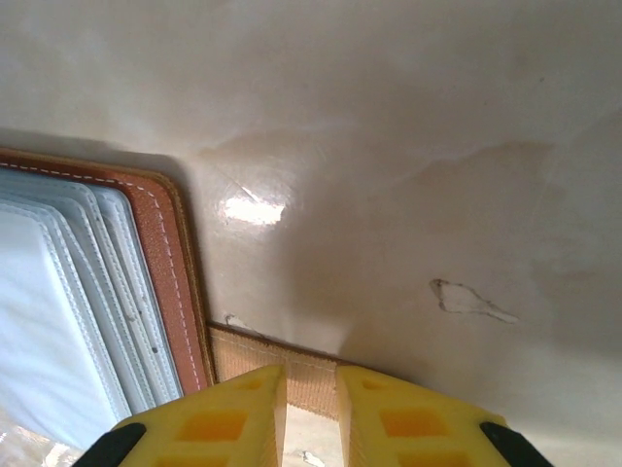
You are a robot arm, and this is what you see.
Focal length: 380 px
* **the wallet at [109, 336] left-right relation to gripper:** Left
